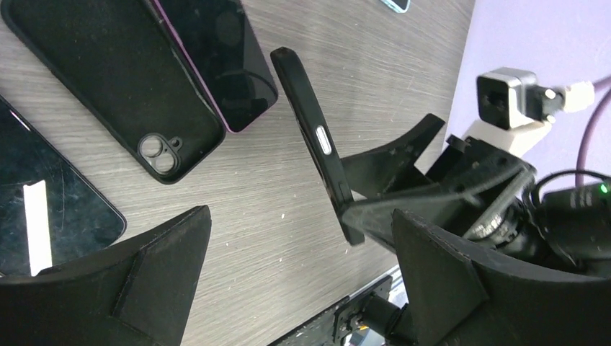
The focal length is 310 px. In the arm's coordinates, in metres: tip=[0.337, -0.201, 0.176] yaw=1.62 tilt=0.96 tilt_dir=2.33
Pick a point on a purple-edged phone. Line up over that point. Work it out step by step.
Purple-edged phone: pixel (207, 25)
Going straight down, the gripper lands at: (155, 155)
Error right in the picture ~ 0.051 m
Error up in the picture ~ 0.102 m
Picture right, in the arm's axes = (cos(yaw), sin(yaw)) = (cos(1.62), sin(1.62)) = (-0.049, 0.999)
Picture up, in the arm's axes = (-sin(yaw), cos(yaw)) = (-0.999, -0.049)
Move = error right * picture right + error up * picture up = 0.051 * (-0.049, 0.999) + 0.102 * (-0.999, -0.049) = (-0.104, 0.046) m
New position = tip + move = (0.337, -0.201) + (-0.104, 0.046) = (0.233, -0.155) m
Distance to move = sqrt((-0.104)**2 + 0.046**2) = 0.114 m
Lined up already (within 0.02 m)? 0.114 >= 0.02, so no
